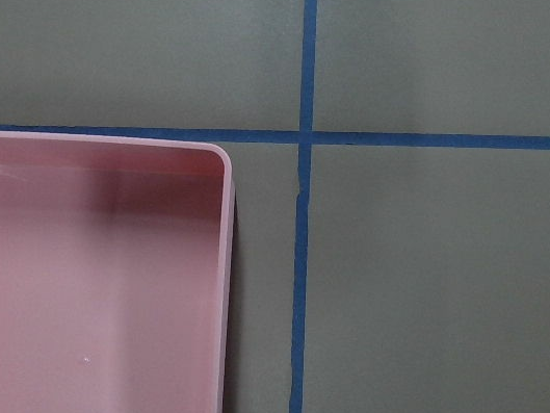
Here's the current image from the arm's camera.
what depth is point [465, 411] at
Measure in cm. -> about 37.9 cm
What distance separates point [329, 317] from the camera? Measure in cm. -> about 38.3 cm
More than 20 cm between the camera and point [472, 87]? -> yes
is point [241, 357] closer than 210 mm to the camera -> no
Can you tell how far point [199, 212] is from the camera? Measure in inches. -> about 15.1 in
